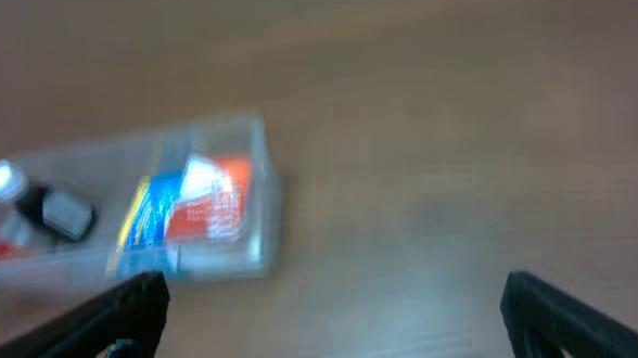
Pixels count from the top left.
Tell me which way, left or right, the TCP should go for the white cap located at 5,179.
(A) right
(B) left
B
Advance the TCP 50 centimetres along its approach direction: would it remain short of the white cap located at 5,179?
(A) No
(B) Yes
A
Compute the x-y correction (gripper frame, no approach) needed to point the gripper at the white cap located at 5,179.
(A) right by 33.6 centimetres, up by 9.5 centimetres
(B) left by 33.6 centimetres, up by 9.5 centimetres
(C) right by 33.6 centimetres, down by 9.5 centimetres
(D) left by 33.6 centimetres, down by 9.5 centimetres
D
